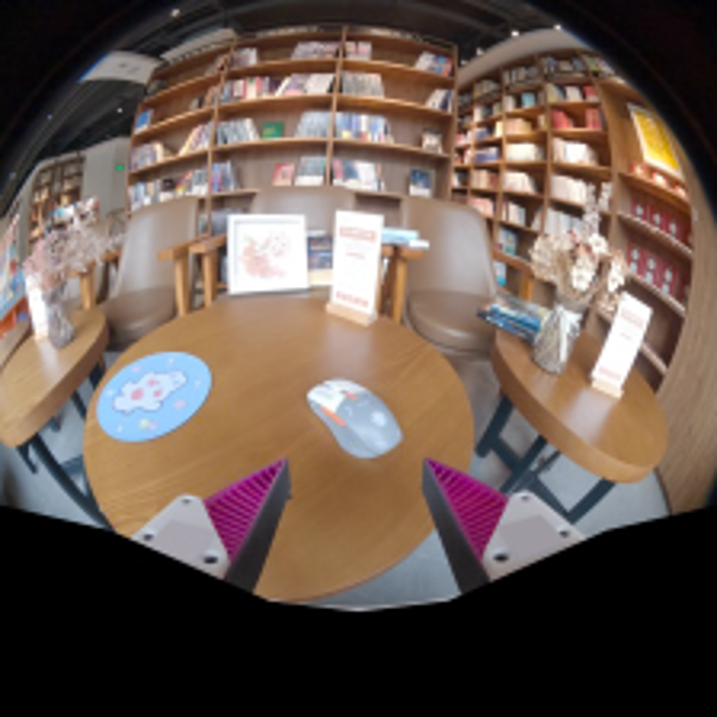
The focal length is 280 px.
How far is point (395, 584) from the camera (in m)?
0.567
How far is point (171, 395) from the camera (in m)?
0.326
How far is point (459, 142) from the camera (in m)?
2.873
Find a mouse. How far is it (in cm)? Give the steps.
Pixel: (360, 420)
Edges: (334, 432), (380, 397)
Span in pixels = √((380 − 334)² + (432 − 397)²) = 58 px
Real span ≈ 6.6 cm
Distance from the camera = focal length × real span ÷ span in pixels = 280 × 6.6 ÷ 58 = 31.9 cm
